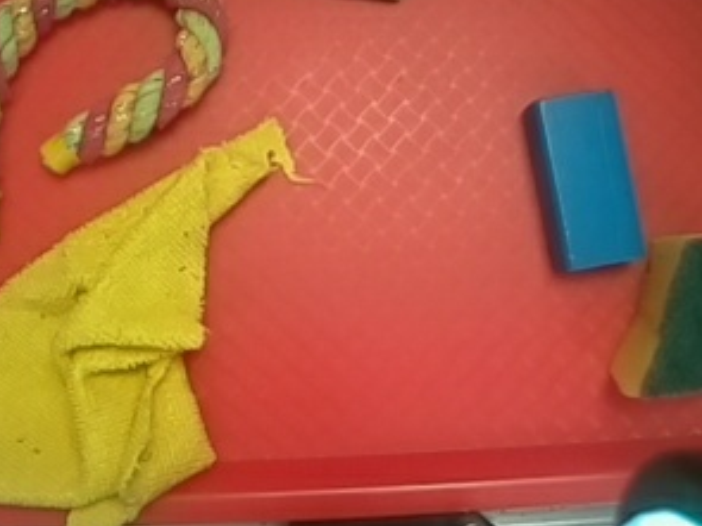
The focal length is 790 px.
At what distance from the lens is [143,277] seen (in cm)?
27.9

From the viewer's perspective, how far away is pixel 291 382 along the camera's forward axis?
29.4cm

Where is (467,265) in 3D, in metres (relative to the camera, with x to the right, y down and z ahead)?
(0.044, 0.001, 0.301)

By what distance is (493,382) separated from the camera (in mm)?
298

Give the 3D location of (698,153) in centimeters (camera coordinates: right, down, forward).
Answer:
(13.7, -4.3, 30.9)

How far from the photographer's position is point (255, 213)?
0.974 ft

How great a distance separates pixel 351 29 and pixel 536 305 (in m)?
0.128

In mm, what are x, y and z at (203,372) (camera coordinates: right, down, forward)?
(-55, 41, 291)

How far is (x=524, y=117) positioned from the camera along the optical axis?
305mm

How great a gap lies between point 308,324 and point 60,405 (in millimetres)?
94

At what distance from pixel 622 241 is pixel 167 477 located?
0.187 m

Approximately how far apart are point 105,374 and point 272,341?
61 mm

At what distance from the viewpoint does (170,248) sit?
0.925ft

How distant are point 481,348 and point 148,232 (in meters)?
0.131

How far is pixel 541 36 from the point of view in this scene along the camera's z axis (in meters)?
0.308

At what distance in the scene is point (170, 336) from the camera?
277mm

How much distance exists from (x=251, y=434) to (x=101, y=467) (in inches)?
2.16

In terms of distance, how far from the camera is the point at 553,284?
0.302 m
